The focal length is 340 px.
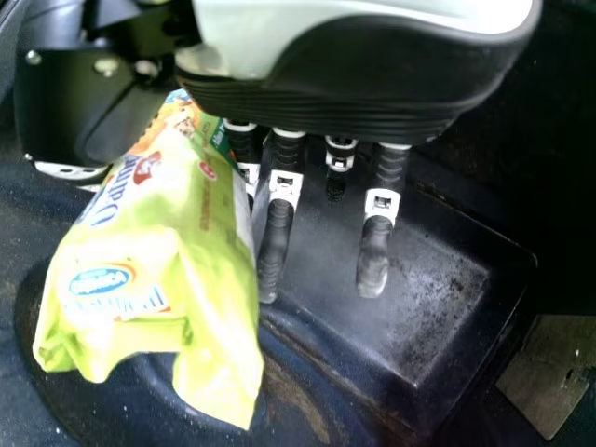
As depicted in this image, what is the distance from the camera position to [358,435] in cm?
18.5

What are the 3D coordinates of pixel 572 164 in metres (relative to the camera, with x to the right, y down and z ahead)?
(0.129, -0.018, 0.137)

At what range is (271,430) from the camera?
0.502ft

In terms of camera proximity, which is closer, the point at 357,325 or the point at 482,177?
the point at 482,177

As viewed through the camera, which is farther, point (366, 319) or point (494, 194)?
point (366, 319)

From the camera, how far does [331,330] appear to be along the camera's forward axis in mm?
300

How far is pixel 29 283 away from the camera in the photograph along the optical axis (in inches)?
4.83

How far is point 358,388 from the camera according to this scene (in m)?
0.26

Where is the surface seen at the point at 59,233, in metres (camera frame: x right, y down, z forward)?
(-0.165, 0.021, 0.185)

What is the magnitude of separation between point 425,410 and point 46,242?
0.30 metres

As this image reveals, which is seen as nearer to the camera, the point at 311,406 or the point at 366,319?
the point at 311,406

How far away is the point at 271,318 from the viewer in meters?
0.30

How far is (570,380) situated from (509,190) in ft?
0.45

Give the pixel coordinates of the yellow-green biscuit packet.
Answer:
(171,241)

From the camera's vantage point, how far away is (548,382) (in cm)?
11.3

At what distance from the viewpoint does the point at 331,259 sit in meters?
0.32

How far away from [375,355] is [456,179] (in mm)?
165

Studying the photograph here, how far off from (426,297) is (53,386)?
10.72 inches
